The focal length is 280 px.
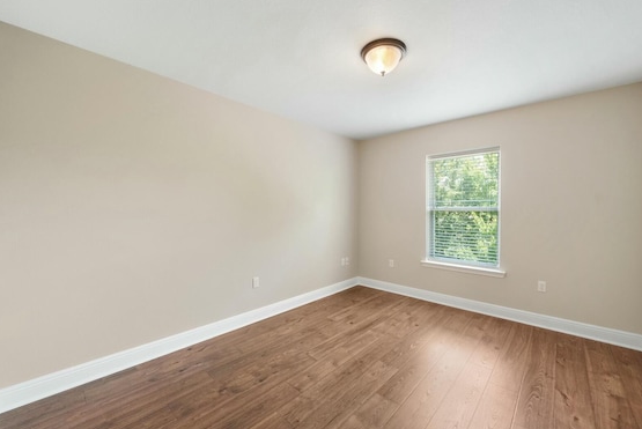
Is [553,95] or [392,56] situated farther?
[553,95]

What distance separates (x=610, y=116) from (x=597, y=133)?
167 millimetres

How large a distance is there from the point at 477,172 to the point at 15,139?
4174mm

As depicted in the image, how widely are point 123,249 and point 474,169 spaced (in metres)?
3.76

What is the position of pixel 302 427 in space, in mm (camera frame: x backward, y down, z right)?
(-1620, 1245, -102)

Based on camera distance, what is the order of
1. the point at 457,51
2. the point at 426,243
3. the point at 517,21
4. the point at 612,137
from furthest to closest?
the point at 426,243 > the point at 612,137 > the point at 457,51 > the point at 517,21

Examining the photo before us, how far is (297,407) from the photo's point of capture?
178 centimetres

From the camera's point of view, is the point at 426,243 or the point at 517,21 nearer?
the point at 517,21

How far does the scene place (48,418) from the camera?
1.78 metres

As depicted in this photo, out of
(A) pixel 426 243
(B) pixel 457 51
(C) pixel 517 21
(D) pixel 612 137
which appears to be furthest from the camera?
(A) pixel 426 243

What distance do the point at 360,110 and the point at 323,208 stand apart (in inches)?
56.1

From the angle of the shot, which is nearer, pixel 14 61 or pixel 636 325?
pixel 14 61

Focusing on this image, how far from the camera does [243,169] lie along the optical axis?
122 inches

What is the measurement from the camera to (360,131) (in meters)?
4.07

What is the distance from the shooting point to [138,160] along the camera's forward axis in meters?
2.39

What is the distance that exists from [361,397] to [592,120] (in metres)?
3.26

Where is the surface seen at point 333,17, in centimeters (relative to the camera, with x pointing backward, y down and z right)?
(-174, -120, 9)

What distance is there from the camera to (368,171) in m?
4.46

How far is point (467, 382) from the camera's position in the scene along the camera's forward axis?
199cm

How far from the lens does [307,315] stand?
10.9 feet

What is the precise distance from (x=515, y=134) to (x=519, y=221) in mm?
971

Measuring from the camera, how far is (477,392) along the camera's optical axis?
187cm

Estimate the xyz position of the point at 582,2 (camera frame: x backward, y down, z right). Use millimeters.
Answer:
(-1521, -1187, 1472)
